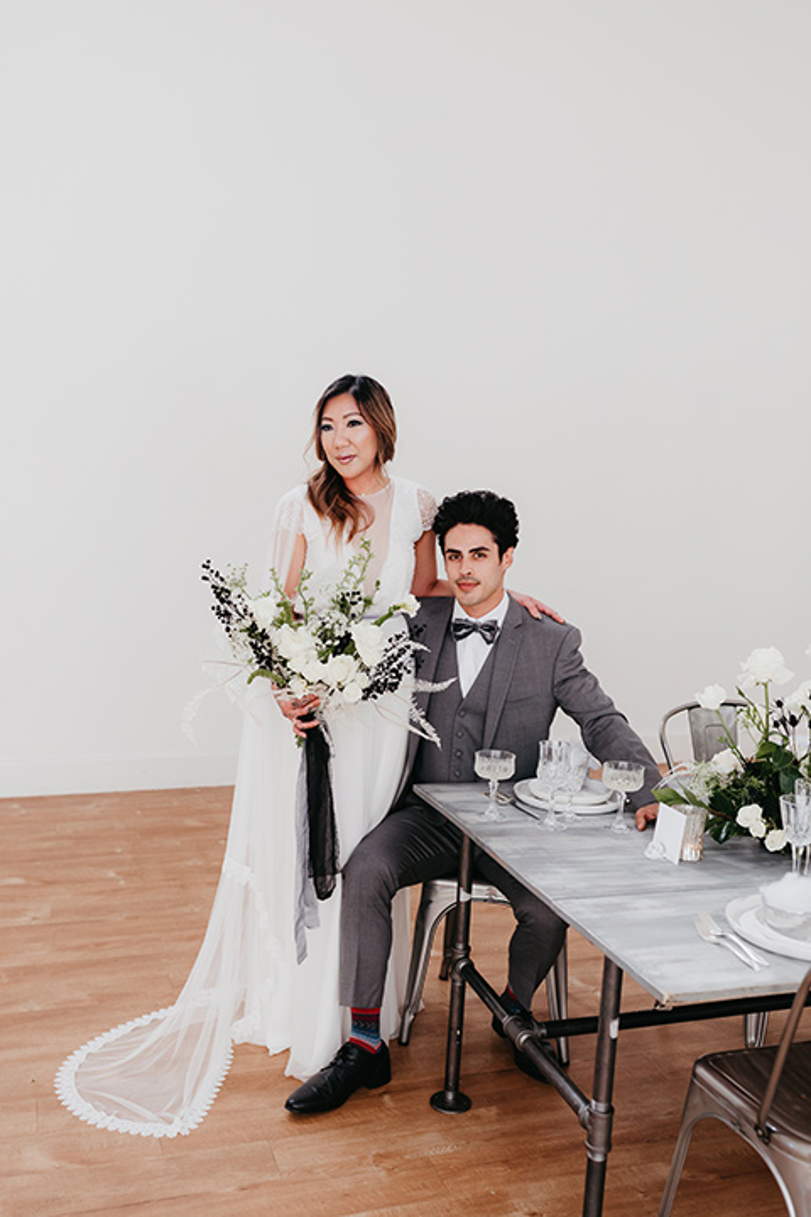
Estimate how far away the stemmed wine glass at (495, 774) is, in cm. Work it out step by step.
Edge pixels: (494, 749), (494, 820)
True size ≈ 16.1 cm
Size in pixels = 820 − 749 = 71 px
Focal length ≈ 1060 px
Depth = focal length × true size / size in pixels = 1060 × 16.1 / 71 = 240.4 cm
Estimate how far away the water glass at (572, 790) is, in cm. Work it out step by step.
Edge pixels: (575, 752), (572, 821)
True size ≈ 15.7 cm
Size in pixels = √((575 − 572)² + (821 − 752)²) = 69 px
Depth = focal length × true size / size in pixels = 1060 × 15.7 / 69 = 241.2 cm
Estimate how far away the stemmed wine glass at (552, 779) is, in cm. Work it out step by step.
Edge pixels: (555, 741), (548, 827)
True size ≈ 19.7 cm
Size in pixels = √((555 − 548)² + (827 − 741)²) = 86 px
Depth = focal length × true size / size in pixels = 1060 × 19.7 / 86 = 242.8 cm
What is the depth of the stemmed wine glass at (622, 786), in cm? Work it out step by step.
Edge pixels: (622, 760), (622, 831)
True size ≈ 15.7 cm
Size in pixels = 831 − 760 = 71 px
Depth = focal length × true size / size in pixels = 1060 × 15.7 / 71 = 234.4 cm
